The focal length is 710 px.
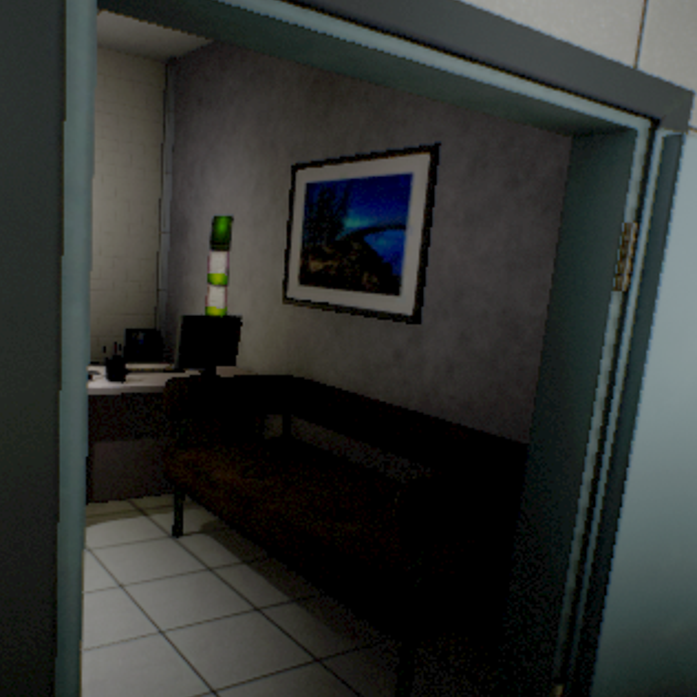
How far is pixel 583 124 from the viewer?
1983mm

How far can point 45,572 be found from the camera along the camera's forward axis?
113 cm

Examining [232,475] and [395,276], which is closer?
[232,475]

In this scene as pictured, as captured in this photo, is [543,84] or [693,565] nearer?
[543,84]

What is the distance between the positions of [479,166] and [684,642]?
7.16ft

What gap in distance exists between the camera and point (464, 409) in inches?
138

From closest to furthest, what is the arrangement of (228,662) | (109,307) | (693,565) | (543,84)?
(543,84) → (693,565) → (228,662) → (109,307)

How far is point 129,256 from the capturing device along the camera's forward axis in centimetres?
624

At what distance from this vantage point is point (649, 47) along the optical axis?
6.53 ft

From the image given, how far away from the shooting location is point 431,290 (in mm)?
3699

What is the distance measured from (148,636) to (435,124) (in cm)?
281

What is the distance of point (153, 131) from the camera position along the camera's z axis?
6250 mm

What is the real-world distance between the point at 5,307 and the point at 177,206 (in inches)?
207

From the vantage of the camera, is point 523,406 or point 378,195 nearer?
point 523,406

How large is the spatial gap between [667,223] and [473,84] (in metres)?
0.71

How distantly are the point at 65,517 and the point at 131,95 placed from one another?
223 inches

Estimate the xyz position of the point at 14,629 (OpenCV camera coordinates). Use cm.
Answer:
(-56, 47, 110)

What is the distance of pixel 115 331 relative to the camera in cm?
625

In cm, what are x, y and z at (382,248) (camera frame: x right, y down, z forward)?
(17, -54, 398)

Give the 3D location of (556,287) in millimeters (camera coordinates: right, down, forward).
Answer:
(610, -170, 2188)

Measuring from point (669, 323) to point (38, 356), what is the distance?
169 cm

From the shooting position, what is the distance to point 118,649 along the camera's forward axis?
9.23 ft

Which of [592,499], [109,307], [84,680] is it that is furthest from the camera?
[109,307]
